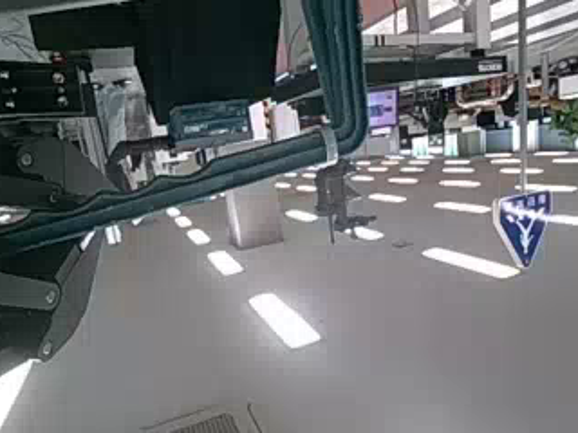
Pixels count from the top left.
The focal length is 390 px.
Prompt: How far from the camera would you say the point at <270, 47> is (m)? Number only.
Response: 2.29

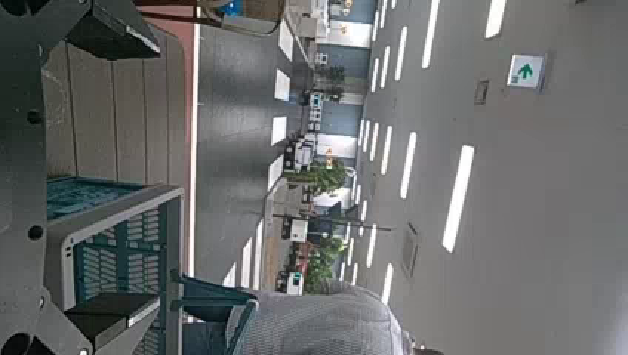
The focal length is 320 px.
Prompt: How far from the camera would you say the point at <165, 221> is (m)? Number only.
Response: 0.43

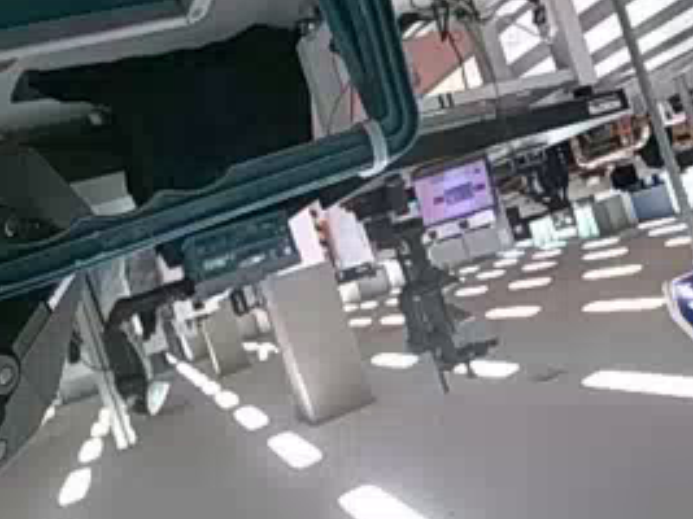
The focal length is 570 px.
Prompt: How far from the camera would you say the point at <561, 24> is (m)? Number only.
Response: 2.29

